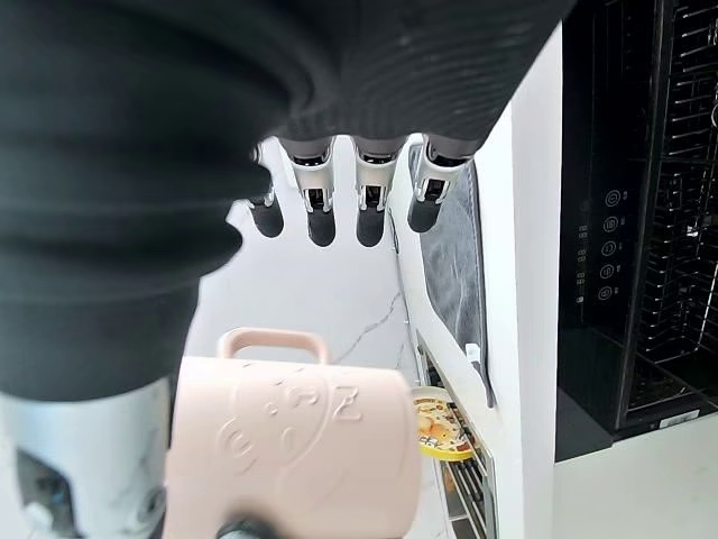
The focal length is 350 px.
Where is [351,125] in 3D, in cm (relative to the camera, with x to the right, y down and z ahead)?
(0.2, -3.9, 8.4)

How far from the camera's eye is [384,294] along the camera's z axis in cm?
98.4

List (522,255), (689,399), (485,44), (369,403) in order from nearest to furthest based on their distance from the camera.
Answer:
1. (485,44)
2. (369,403)
3. (522,255)
4. (689,399)

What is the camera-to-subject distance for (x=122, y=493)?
6.7 centimetres

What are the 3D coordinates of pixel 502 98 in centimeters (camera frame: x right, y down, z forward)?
(3.5, -4.2, 7.9)

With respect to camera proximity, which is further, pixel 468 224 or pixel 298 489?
pixel 468 224

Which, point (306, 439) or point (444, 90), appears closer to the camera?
point (444, 90)

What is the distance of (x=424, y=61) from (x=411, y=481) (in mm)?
175

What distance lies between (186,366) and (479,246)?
0.323 m

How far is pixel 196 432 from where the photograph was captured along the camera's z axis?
6.44 inches

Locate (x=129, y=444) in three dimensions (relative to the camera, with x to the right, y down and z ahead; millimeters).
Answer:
(-40, 29, 66)

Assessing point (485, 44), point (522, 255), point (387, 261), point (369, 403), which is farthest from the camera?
point (387, 261)

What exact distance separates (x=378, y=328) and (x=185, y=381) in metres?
0.877

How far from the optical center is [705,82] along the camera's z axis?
34.3cm

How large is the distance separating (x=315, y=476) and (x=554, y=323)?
318mm

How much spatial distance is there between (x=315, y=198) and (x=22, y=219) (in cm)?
10.9

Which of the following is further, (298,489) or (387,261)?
(387,261)

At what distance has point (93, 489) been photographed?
0.209 ft

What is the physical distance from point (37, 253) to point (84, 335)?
1.4cm

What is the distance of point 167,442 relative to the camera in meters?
0.077

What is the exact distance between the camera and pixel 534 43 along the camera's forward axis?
0.211 feet

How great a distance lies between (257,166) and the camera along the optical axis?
0.067 meters

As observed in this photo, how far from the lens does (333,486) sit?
167 mm
